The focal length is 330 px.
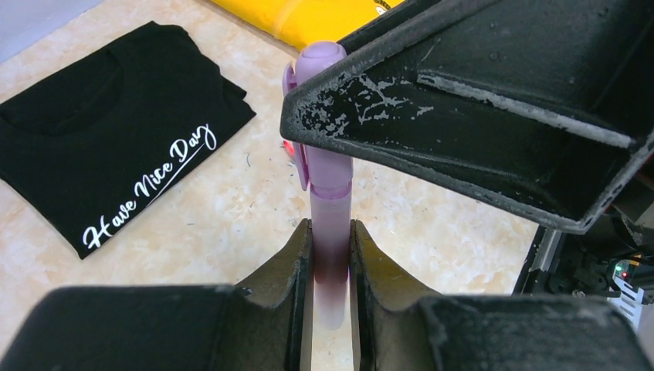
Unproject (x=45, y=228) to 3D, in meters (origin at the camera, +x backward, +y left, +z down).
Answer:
(-0.366, 0.308, 0.047)

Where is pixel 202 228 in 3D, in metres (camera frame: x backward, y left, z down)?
(-0.387, 0.143, 0.049)

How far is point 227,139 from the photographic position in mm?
426

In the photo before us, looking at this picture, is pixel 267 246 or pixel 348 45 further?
pixel 267 246

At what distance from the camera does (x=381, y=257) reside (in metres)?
0.100

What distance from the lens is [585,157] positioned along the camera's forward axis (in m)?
0.078

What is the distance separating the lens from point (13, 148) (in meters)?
0.371

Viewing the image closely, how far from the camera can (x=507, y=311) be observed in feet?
0.107

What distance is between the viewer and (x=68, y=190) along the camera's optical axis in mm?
361

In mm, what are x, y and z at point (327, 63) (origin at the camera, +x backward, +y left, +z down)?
(-86, 0, -31)

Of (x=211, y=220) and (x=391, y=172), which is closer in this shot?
(x=211, y=220)

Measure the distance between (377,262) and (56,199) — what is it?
15.69 inches

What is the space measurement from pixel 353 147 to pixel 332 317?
3.68 inches

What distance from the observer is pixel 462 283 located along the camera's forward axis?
39.7 centimetres

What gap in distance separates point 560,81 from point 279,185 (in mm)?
362

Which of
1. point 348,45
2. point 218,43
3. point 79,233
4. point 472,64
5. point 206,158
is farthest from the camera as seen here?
point 218,43

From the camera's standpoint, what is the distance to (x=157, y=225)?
0.382 metres

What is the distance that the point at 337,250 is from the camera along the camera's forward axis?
0.126 m

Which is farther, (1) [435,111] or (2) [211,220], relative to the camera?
(2) [211,220]

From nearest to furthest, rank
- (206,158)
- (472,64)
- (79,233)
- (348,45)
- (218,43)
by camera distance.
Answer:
(472,64)
(348,45)
(79,233)
(206,158)
(218,43)

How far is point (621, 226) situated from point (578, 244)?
0.061m

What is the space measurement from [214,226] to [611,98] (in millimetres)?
377

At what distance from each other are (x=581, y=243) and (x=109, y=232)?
561mm
